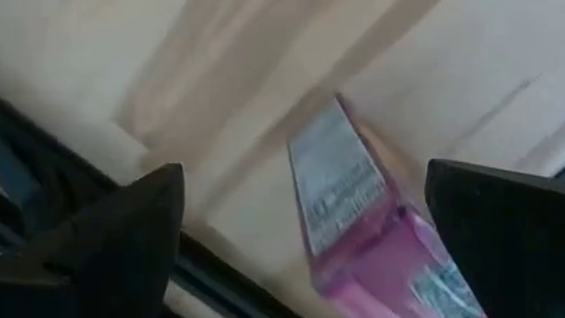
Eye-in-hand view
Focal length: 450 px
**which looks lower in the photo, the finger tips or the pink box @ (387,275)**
The pink box @ (387,275)

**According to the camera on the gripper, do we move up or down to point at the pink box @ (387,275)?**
Down

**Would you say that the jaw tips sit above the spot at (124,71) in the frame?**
No

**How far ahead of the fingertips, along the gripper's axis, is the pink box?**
About 0.020 meters

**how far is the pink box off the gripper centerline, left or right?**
0.030 meters to the right

